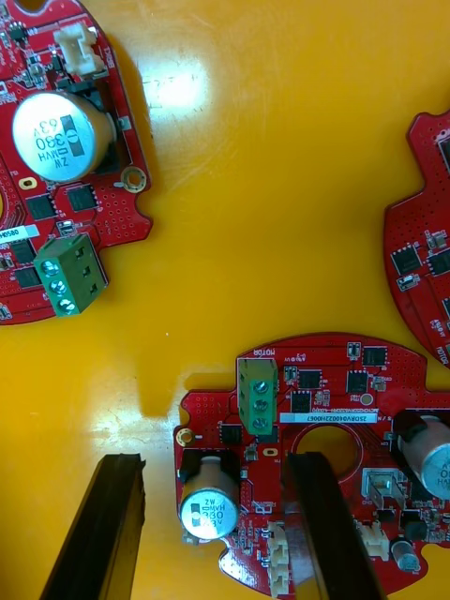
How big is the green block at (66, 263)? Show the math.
True span ≈ 1.9 cm
Endpoints: (56, 238), (85, 308)
Span in pixels = √((85 - 56)² + (308 - 238)²) = 76 px
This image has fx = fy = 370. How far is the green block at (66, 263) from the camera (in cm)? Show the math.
Distance from the camera = focal length · true span / span in pixels = 370 · 1.9 / 76 = 9.2 cm
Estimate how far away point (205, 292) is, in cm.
10.2
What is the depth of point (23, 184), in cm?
8.7
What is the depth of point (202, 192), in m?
0.094
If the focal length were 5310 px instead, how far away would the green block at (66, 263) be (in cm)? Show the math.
Distance from the camera = focal length · true span / span in pixels = 5310 · 1.9 / 76 = 132.8 cm
